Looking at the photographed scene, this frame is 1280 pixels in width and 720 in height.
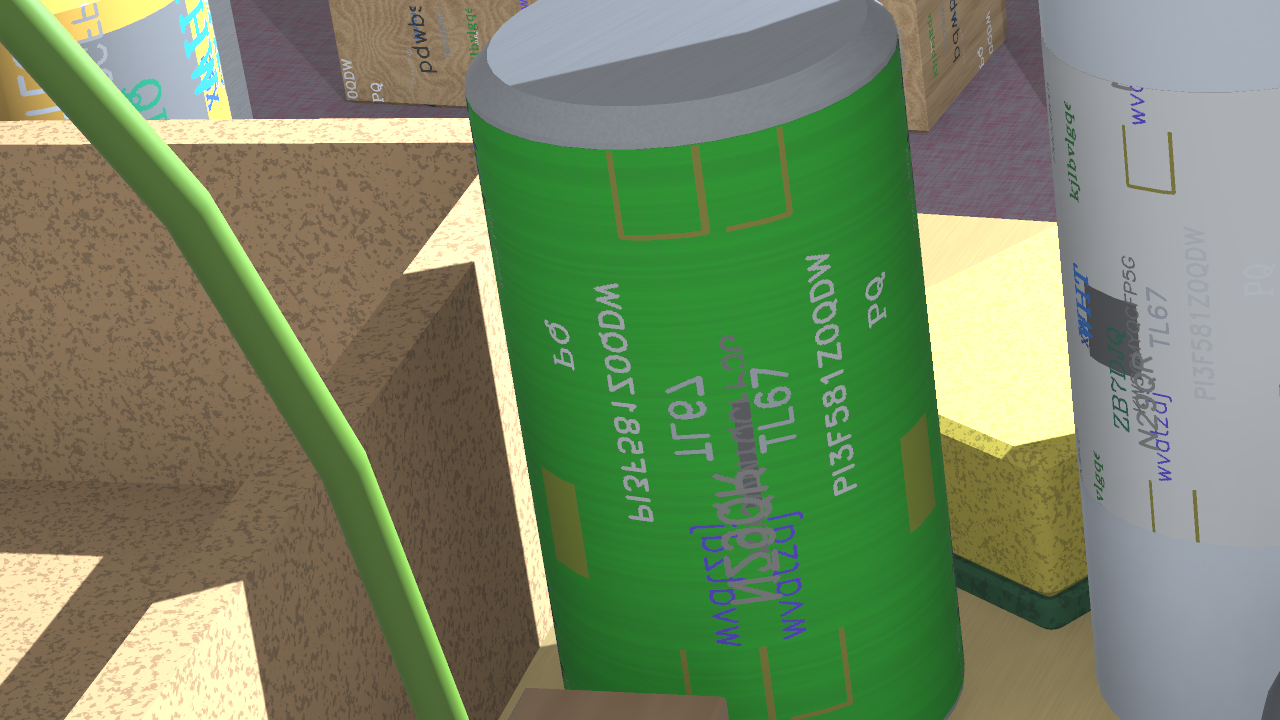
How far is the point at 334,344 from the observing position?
647 millimetres

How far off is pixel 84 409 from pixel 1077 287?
0.737 feet

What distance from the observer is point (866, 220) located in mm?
515

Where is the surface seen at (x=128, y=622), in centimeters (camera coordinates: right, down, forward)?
(-9.2, 4.7, 62.7)

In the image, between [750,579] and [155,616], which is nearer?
[155,616]

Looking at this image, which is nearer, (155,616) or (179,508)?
(155,616)

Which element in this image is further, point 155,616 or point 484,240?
point 484,240

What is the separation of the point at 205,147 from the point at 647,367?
149 mm

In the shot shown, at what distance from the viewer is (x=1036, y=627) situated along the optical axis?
23.26 inches

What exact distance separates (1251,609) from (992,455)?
64 millimetres

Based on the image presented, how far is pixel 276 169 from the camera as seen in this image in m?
0.632

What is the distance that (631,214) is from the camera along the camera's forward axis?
504 millimetres

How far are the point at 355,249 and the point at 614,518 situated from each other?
0.123 m

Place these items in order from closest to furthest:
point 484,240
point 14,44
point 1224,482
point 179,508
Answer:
point 14,44, point 1224,482, point 484,240, point 179,508

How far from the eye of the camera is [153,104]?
670 millimetres

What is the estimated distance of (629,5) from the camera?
0.536 m

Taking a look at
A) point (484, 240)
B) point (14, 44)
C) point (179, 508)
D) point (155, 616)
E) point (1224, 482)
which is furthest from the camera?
point (179, 508)

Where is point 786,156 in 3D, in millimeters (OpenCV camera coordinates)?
(21, -29, 502)

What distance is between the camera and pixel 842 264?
0.514 meters

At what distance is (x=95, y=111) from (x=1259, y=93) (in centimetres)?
27.7

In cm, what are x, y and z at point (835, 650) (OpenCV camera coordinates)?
(3.0, 4.5, 53.9)

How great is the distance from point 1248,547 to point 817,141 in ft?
0.305

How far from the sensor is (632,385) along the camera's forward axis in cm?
51.8
